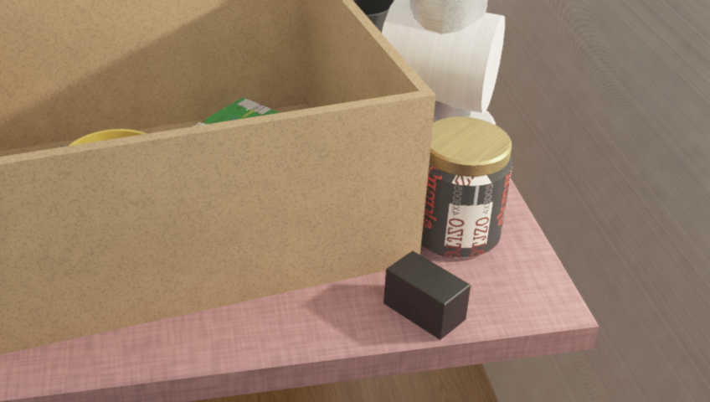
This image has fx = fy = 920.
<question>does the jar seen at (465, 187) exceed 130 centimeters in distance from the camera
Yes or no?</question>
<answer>No.</answer>
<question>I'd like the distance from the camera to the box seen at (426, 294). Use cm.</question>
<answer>72.5 centimeters.</answer>
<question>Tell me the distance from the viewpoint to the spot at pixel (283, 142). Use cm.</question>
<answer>69.0 centimeters.</answer>
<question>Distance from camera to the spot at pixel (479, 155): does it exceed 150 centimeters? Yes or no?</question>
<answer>No.</answer>
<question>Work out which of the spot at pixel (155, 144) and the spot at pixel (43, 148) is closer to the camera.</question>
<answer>The spot at pixel (155, 144).</answer>
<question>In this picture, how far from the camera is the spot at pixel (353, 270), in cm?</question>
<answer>79.2 centimeters.</answer>
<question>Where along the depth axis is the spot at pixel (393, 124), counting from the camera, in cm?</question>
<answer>71.7 centimeters.</answer>
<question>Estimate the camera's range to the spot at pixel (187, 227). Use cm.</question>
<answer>70.3 centimeters.</answer>
